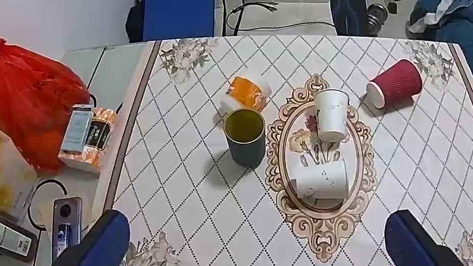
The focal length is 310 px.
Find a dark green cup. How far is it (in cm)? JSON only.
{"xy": [243, 124], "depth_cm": 56.2}
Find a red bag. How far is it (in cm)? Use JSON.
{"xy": [27, 92], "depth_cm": 53.8}
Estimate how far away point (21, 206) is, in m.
0.547
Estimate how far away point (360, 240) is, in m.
0.506
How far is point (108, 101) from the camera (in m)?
0.718
